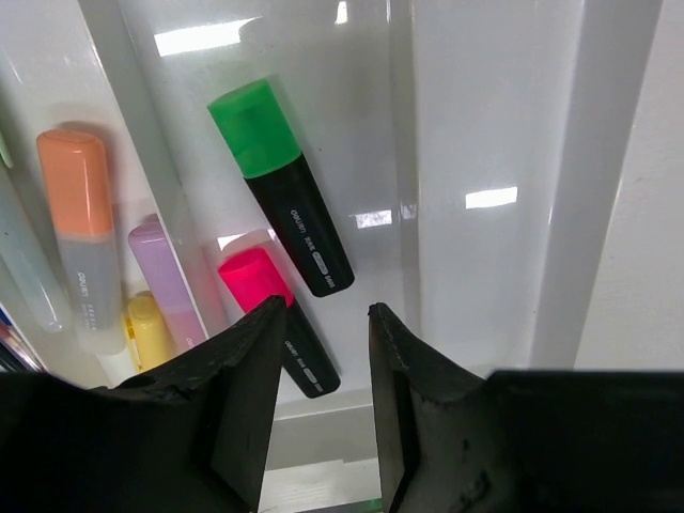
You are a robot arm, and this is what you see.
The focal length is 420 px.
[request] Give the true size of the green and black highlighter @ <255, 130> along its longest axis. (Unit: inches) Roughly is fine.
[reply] Around 4 inches.
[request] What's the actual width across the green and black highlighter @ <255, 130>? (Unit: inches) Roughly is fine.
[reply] Around 1 inch.
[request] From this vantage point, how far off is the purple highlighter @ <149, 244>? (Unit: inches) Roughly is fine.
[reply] Around 7 inches.
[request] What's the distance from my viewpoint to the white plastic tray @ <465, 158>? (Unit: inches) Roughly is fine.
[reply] Around 8 inches.
